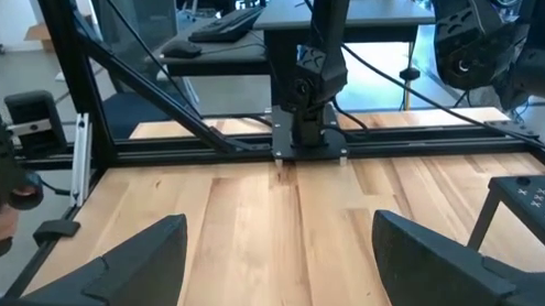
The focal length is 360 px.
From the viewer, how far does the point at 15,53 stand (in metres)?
4.46

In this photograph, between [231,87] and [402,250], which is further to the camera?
[231,87]

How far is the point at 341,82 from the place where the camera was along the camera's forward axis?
21.80 inches

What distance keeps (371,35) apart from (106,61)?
0.65 metres

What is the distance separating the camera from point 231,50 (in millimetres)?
1025

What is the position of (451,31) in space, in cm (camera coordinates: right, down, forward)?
(18.7, -12.7, 38.8)

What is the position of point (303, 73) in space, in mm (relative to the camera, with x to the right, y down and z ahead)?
(44, -118, 535)

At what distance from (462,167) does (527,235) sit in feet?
0.50

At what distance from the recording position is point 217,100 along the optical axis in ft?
8.75

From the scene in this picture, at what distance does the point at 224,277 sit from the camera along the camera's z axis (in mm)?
402

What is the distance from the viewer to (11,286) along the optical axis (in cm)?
39.3

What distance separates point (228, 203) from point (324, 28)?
0.917 ft

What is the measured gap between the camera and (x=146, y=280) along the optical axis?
0.228 feet

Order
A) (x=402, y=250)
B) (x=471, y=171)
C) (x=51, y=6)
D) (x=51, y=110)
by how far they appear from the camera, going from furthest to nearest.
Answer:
(x=471, y=171) > (x=51, y=6) > (x=51, y=110) > (x=402, y=250)

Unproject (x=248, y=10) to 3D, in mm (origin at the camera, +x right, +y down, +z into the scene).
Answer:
(-90, -514, 1300)

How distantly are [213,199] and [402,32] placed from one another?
0.67 m

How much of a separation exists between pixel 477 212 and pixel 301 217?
0.23 metres

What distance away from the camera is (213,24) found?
3.836 ft

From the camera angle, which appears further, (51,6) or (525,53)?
(51,6)

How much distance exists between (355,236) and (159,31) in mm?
1761

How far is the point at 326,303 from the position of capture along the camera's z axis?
0.37 metres

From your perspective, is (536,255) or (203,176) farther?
(203,176)

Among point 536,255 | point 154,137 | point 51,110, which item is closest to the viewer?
point 51,110
